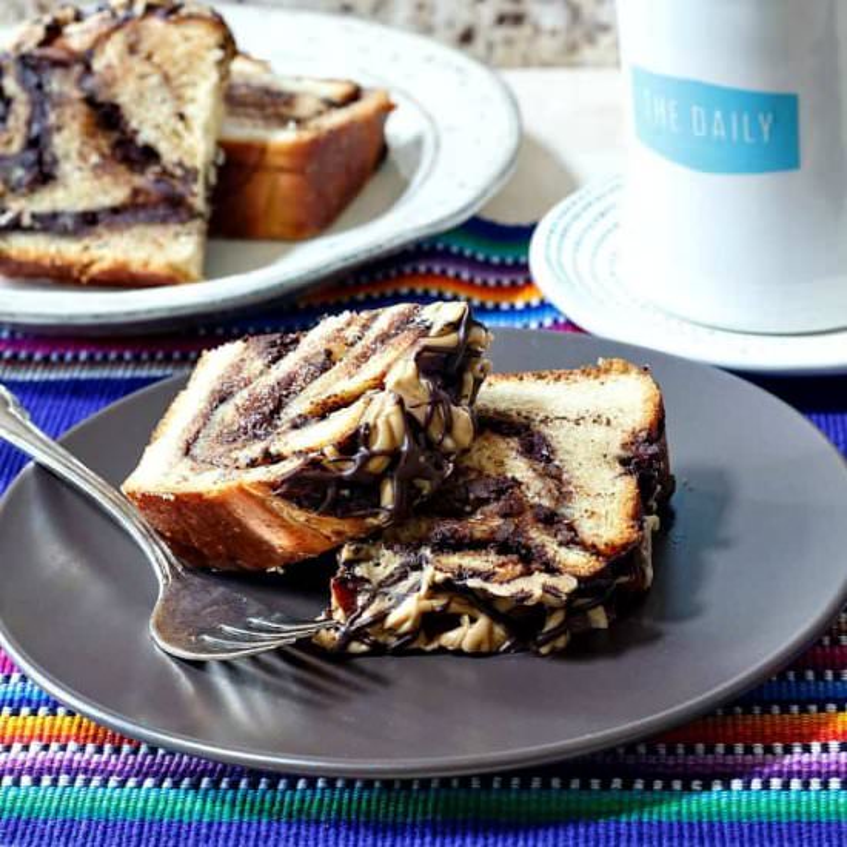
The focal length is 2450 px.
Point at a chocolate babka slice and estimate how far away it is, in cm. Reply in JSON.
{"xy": [311, 435], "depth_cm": 64.7}
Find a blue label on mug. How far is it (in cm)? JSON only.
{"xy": [716, 125], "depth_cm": 73.8}
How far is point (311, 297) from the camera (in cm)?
86.9
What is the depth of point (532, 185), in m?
0.957
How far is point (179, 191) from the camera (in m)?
0.901
